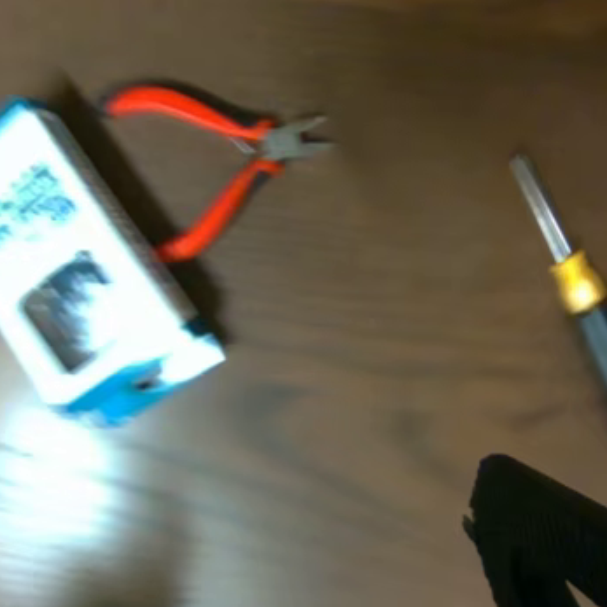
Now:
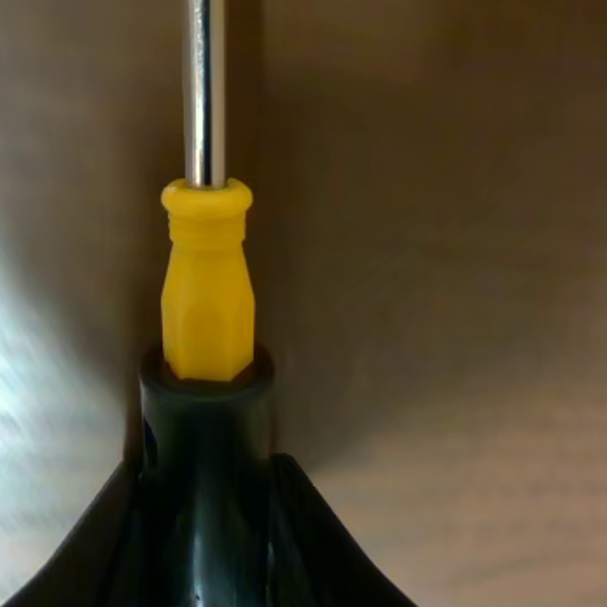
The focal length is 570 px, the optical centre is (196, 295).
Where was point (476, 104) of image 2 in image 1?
out of view
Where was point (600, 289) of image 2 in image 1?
out of view
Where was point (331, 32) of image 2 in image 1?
out of view
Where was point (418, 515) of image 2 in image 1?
out of view
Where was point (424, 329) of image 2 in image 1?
out of view
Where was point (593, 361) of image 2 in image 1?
out of view
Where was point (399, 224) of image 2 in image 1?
out of view
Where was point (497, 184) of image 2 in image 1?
out of view
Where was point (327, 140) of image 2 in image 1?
out of view
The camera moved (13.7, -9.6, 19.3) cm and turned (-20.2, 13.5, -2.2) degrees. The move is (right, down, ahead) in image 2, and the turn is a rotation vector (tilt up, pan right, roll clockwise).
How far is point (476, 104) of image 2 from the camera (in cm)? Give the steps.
Match in image 1: out of view, so can't triangulate
Depth ≈ 7.4 cm
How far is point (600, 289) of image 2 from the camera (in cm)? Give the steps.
Match in image 1: out of view, so can't triangulate
Depth ≈ 8.9 cm
